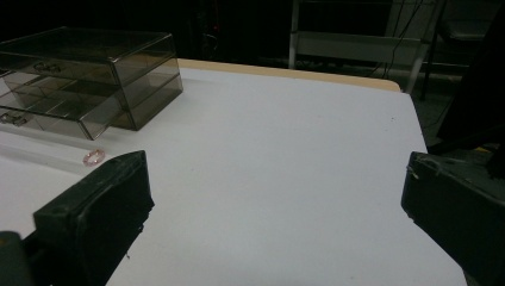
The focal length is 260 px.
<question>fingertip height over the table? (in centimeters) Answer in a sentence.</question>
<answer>To bring its tips level with the table, the hand must descend 13.4 centimeters.</answer>
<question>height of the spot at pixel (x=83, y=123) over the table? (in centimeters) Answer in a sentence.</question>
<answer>The spot at pixel (x=83, y=123) is 5.4 centimeters above the table.</answer>
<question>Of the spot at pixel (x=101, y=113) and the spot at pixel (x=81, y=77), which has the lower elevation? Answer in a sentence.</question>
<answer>The one that's lower is the spot at pixel (x=101, y=113).</answer>
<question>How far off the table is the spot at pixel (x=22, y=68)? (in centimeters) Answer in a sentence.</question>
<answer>Relative to the table, the height of the spot at pixel (x=22, y=68) is 8.2 centimeters.</answer>
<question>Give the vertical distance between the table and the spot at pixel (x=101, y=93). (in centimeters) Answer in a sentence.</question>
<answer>The spot at pixel (x=101, y=93) is 5.7 centimeters above the table.</answer>
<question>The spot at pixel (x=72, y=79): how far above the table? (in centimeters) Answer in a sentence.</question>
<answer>Measured up from the table, the spot at pixel (x=72, y=79) is at 7.2 centimeters.</answer>
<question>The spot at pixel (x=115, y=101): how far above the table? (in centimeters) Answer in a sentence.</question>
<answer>The spot at pixel (x=115, y=101) is 5.3 centimeters above the table.</answer>
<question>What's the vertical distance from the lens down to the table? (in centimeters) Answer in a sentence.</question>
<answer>The lens's height over the table is 20.8 centimeters.</answer>
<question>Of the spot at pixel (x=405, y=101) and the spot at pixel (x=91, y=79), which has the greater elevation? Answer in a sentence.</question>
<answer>The one that's higher is the spot at pixel (x=91, y=79).</answer>
